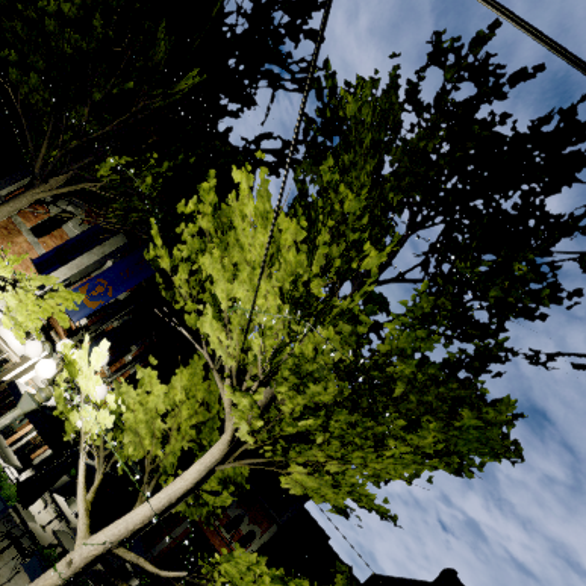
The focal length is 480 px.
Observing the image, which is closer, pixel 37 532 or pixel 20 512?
pixel 20 512

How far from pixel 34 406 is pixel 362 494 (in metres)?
4.17

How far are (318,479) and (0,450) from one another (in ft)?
30.5

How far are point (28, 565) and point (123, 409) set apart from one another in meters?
4.79

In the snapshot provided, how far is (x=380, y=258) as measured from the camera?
473cm

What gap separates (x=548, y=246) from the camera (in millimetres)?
5343

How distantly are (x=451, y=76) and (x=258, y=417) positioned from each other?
482 cm

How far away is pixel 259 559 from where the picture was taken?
471 centimetres

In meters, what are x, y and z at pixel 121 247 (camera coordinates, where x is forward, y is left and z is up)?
(11.21, 4.08, 1.05)

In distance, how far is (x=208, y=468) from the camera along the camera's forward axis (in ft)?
18.6

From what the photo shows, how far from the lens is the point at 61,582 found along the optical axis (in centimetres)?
499

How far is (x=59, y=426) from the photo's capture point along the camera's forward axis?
37.6 feet

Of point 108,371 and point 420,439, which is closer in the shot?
point 420,439

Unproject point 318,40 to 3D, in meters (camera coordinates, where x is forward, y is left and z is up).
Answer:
(2.45, -0.11, 1.20)

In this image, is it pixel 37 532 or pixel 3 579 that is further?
pixel 37 532

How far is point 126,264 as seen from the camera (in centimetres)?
1108

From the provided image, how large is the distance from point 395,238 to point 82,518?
4.75 meters

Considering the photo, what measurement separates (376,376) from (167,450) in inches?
116

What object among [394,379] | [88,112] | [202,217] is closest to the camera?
[394,379]

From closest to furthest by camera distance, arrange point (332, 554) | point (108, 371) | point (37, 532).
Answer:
point (37, 532) < point (108, 371) < point (332, 554)

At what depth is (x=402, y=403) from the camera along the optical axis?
568 cm

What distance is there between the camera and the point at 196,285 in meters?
7.14

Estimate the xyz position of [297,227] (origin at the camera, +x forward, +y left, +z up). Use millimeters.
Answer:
(5184, -27, 661)
